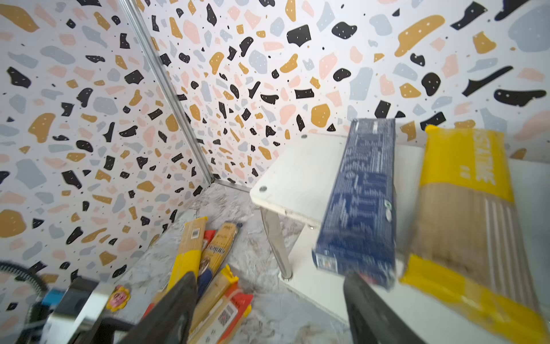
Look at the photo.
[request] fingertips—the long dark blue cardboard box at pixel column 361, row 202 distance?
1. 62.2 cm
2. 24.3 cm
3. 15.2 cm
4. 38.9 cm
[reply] 3
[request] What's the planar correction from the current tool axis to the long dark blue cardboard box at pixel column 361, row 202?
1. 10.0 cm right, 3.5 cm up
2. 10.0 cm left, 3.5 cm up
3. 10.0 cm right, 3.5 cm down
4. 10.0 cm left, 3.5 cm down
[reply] 3
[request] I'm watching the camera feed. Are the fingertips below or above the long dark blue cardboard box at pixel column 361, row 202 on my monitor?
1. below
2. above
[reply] 1
